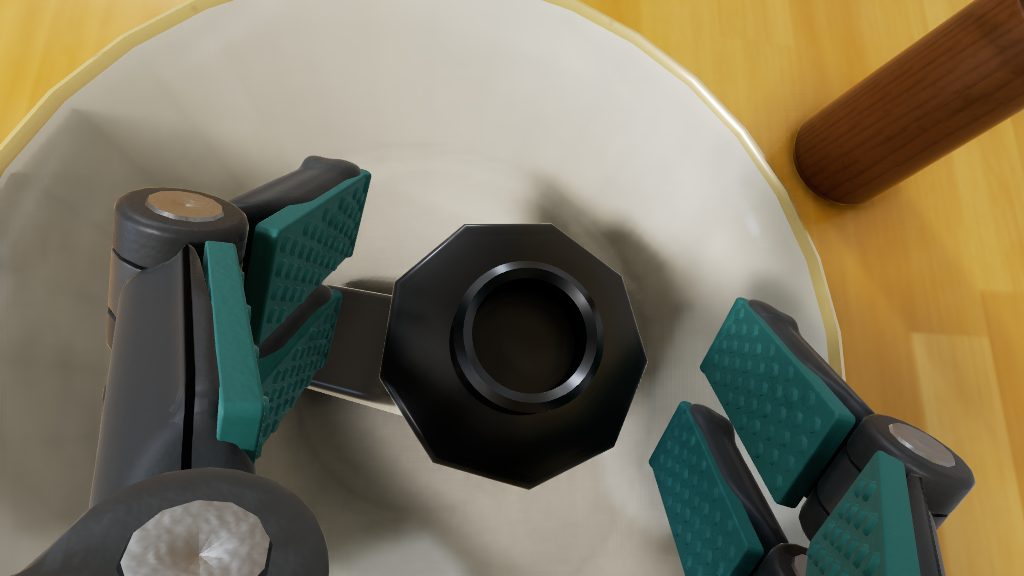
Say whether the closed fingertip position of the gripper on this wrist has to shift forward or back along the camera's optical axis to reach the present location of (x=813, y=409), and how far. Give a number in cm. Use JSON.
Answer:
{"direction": "back", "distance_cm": 3.2}

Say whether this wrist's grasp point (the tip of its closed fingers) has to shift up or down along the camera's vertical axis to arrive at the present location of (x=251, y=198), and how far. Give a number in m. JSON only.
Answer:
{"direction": "up", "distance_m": 0.028}

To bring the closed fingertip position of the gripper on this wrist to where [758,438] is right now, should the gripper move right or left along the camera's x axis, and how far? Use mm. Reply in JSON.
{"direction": "right", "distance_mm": 44}

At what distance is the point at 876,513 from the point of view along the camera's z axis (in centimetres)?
7.0

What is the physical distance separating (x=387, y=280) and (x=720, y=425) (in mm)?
161

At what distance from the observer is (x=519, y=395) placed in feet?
0.403

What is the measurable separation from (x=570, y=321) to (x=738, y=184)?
82mm

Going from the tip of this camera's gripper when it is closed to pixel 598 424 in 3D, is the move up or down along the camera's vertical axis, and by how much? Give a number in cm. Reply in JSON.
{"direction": "down", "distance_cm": 1.9}

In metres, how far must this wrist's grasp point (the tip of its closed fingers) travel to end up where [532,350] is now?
0.009

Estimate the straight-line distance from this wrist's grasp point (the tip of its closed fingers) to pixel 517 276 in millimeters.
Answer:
17

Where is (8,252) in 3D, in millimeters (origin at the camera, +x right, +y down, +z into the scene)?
(-124, -9, 142)

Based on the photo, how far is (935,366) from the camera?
0.296 metres

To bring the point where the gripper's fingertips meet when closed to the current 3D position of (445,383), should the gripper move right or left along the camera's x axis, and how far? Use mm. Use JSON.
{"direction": "left", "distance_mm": 18}

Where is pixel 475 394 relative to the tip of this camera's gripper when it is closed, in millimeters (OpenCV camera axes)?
(-11, 10, 0)

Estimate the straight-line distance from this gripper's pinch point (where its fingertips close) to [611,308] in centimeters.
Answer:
3.1

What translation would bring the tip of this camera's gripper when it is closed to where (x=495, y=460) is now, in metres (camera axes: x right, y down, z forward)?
(-0.006, 0.026, 0.004)

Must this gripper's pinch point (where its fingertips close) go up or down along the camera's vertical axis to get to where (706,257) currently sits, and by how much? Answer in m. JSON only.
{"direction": "up", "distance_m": 0.025}

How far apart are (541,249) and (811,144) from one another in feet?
0.723

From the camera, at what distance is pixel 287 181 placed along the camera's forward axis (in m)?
0.102

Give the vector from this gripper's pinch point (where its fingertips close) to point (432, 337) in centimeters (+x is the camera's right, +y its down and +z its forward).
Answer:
(-2.1, -0.2, 0.8)
